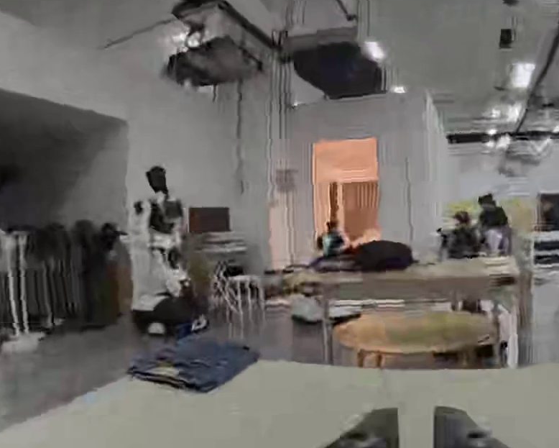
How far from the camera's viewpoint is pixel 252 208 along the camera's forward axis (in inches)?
252.86

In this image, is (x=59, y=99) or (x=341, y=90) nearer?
(x=59, y=99)

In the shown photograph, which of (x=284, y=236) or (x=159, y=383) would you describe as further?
(x=284, y=236)

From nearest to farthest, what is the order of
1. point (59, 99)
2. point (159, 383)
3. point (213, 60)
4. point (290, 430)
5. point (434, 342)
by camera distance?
point (290, 430), point (159, 383), point (434, 342), point (59, 99), point (213, 60)

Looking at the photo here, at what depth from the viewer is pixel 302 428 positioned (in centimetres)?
65.8

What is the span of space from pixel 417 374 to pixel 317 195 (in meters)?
6.059

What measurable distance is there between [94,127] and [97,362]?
315.3 cm

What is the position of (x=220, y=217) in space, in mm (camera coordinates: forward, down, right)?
(5975, -93, -854)

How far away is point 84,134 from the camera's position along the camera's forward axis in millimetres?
5199

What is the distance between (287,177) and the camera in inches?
269.38

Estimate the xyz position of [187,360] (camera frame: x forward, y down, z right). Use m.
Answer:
(0.967, 0.324, -0.236)

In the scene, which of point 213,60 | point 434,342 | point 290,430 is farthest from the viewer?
point 213,60

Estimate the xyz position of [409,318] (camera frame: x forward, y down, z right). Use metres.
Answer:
(1.961, 0.483, 0.642)

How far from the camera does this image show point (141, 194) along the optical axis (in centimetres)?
511.1

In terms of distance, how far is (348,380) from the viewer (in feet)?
2.892

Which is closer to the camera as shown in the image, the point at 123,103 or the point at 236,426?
the point at 236,426

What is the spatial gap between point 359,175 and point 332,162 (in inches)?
20.65

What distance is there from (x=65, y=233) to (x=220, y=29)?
3437 mm

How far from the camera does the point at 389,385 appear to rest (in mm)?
818

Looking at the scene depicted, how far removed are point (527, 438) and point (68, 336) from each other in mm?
4253

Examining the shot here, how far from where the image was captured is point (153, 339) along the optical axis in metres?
3.681

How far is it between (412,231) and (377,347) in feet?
15.900

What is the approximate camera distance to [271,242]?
250.39 inches
